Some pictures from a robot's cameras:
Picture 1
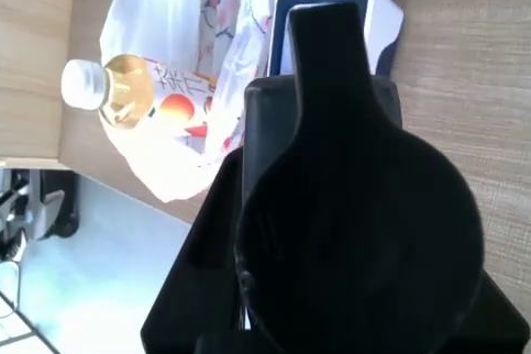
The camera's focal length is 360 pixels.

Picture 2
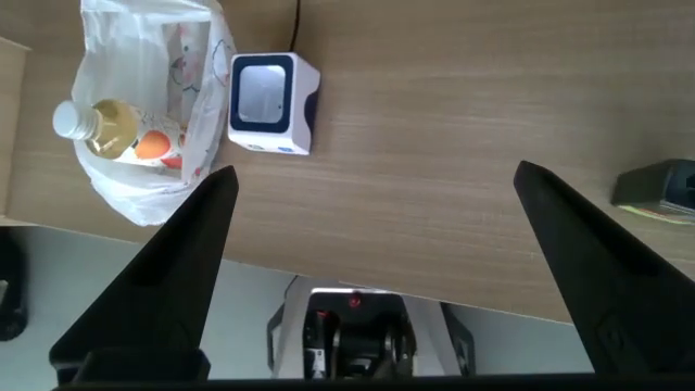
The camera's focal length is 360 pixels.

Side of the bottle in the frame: left.
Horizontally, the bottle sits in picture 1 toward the left.
